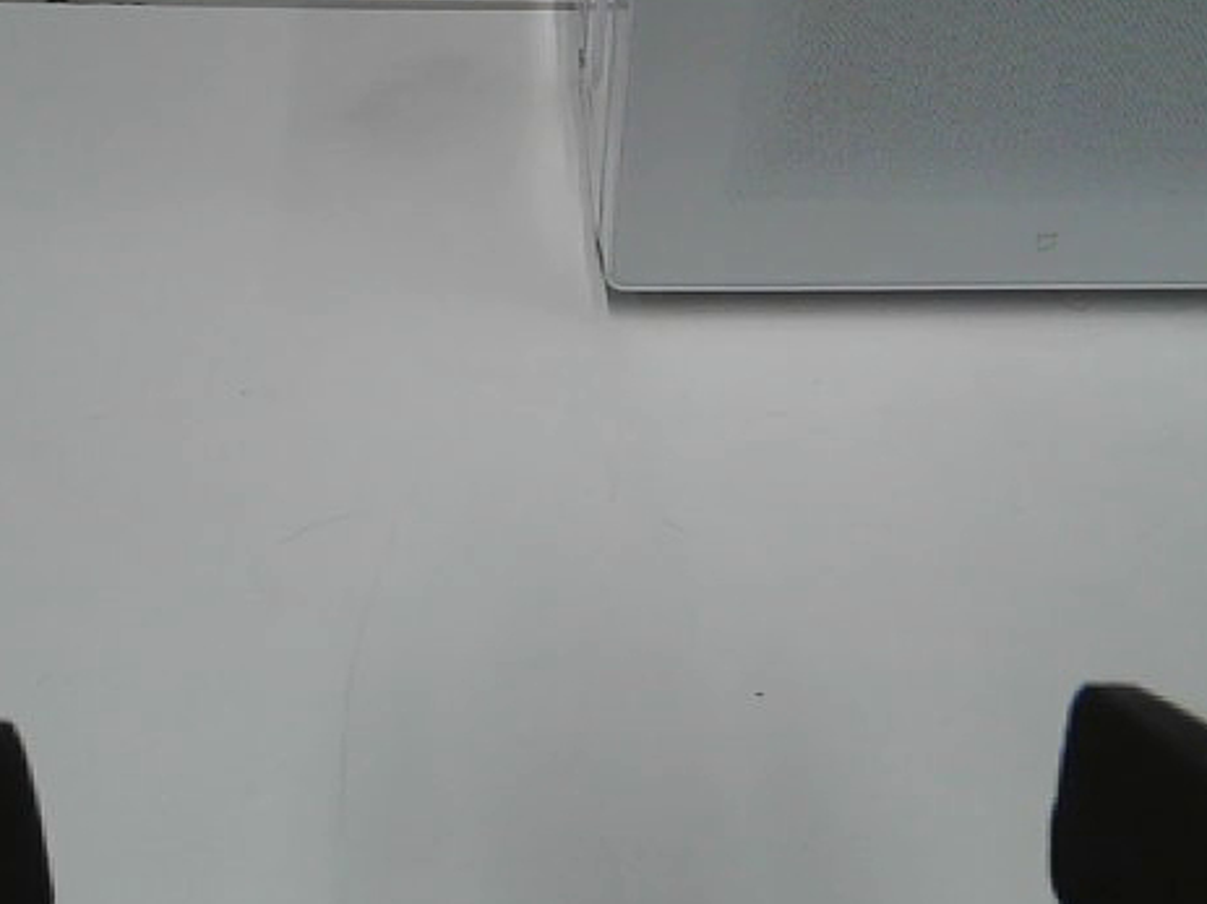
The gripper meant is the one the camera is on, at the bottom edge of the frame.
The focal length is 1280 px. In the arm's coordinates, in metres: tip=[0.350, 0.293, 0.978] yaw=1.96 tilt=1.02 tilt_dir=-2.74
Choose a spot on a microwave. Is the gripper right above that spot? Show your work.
Microwave: pixel (804, 123)
Going straight down, the gripper lands: below the picture
Error right in the picture ≈ 0.095 m
Error up in the picture ≈ 0.362 m
Picture right, in the arm's axes = (cos(yaw), sin(yaw)) = (cos(1.96), sin(1.96)) = (-0.379, 0.925)
Picture up, in the arm's axes = (-sin(yaw), cos(yaw)) = (-0.925, -0.379)
Move = error right × picture right + error up × picture up = 0.095 × (-0.379, 0.925) + 0.362 × (-0.925, -0.379) = (-0.371, -0.049) m
Target = tip + move = (0.350, 0.293) + (-0.371, -0.049) = (-0.021, 0.244) m
Length of the move = √((-0.371)² + (-0.049)²) = 0.374 m
Lined up (within 0.02 m)? 0.374 ≥ 0.02, so no
